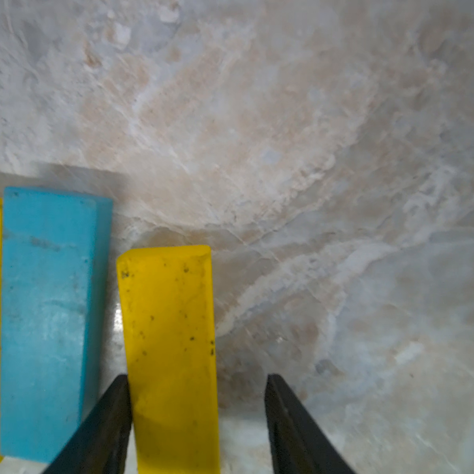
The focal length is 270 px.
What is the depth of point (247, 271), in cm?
9.6
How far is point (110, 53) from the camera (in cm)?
8.6
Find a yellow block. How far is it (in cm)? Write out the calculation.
Pixel: (164, 277)
Edges: (127, 363), (215, 359)
Size in pixels = sqrt((215 - 127)^2 + (363 - 359)^2) = 88 px
Actual size ≈ 2.8 cm
Distance = focal length * actual size / size in pixels = 270 * 2.8 / 88 = 8.6 cm
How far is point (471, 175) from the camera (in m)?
0.088
